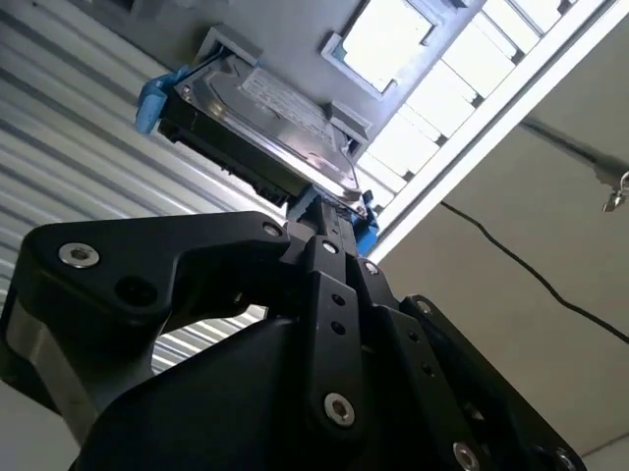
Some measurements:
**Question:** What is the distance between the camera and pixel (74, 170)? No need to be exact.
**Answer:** 328 mm

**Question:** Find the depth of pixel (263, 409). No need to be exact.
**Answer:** 67 mm

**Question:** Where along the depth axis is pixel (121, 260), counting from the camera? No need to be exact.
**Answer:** 76 mm

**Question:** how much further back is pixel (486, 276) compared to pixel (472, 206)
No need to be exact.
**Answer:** 198 mm

